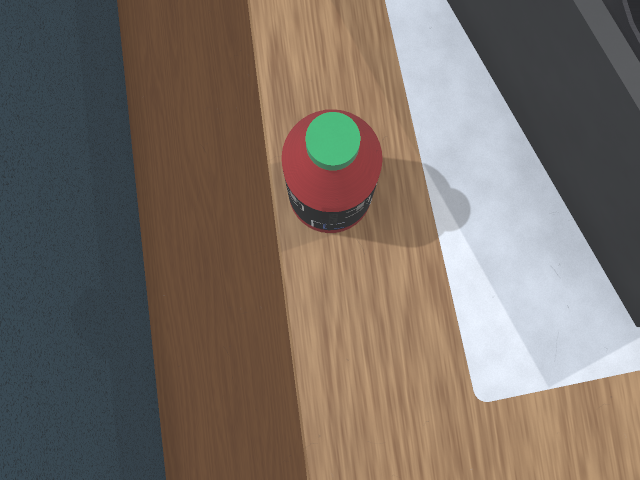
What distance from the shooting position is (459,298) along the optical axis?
58.5 centimetres

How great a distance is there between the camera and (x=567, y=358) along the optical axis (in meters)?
0.58

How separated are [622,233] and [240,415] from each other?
88.3 centimetres

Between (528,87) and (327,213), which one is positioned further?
(528,87)

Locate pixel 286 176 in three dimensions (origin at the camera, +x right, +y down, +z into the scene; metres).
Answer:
(-0.020, -0.038, 0.490)

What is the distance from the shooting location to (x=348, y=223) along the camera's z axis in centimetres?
56.4

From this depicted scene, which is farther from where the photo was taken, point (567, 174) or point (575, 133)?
point (567, 174)

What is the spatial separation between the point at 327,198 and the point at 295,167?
2.6cm

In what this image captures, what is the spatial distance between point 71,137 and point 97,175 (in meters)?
0.11

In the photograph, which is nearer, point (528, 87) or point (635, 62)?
point (635, 62)

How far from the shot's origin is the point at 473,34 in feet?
1.96

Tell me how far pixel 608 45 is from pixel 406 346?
249 millimetres

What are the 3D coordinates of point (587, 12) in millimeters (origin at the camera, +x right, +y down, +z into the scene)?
(143, -121, 436)

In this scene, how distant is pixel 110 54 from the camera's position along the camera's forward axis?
1.28 m

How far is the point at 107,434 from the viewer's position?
985mm

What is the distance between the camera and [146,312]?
130.1 centimetres

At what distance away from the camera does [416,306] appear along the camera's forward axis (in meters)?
0.58
